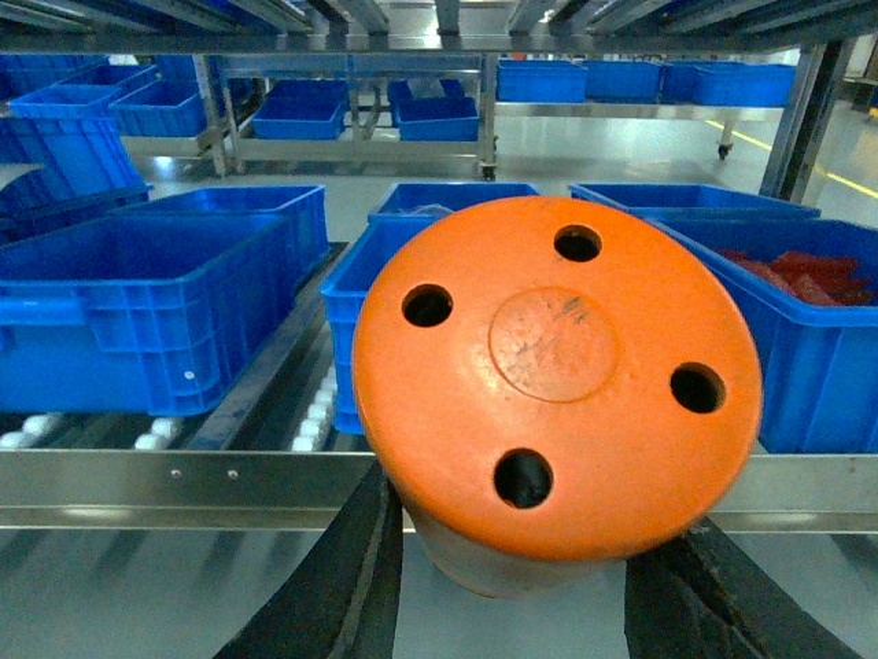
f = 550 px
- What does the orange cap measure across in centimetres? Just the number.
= 5.0
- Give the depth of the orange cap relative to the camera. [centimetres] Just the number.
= 6.6
